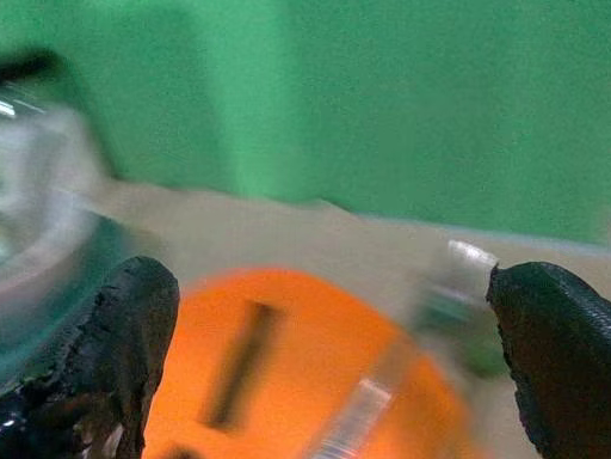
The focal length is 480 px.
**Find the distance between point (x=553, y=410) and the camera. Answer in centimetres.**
7.8 cm

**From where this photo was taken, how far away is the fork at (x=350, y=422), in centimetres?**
23.2 cm

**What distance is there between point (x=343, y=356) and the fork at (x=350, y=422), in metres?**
0.042 m

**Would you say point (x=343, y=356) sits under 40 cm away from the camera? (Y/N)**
Y

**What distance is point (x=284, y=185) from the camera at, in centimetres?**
43.8 cm

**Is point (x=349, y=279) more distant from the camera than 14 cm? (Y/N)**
Y

